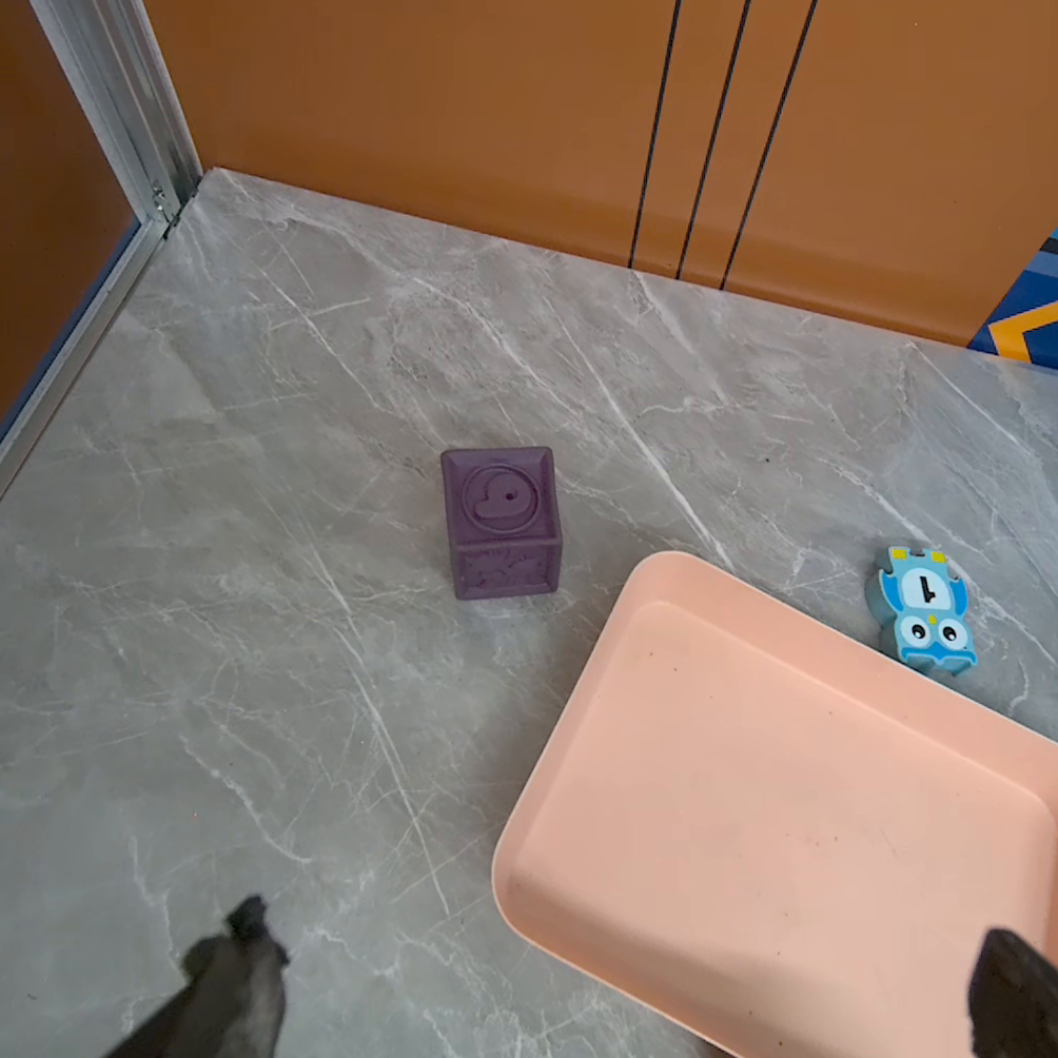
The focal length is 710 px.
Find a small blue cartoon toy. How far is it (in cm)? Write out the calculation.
Location: (912, 590)
Edges: (875, 618), (967, 603)
Span in the image = √((967 − 875)² + (618 − 603)²) = 93 px
Physical span ≈ 5.4 cm
Distance = focal length × physical span / span in the image = 710 × 5.4 / 93 = 41.2 cm
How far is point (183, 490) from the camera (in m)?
0.380
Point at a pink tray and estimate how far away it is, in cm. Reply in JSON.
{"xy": [778, 831], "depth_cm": 35.2}
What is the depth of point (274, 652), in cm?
35.0
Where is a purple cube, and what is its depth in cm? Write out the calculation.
Location: (497, 485)
Edges: (497, 449), (508, 596)
Span in the image = √((508 − 497)² + (596 − 449)²) = 147 px
Physical span ≈ 7.1 cm
Distance = focal length × physical span / span in the image = 710 × 7.1 / 147 = 34.3 cm
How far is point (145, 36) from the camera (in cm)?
43.9
